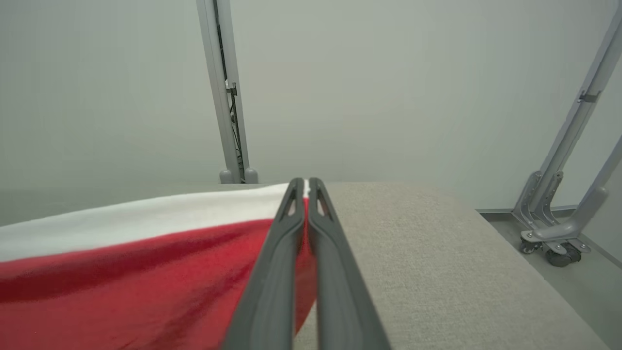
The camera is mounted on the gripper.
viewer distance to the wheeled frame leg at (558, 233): 27.7 inches
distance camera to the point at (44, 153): 26.5 inches
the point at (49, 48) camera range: 21.5 inches
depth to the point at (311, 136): 27.5 inches
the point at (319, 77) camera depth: 24.5 inches
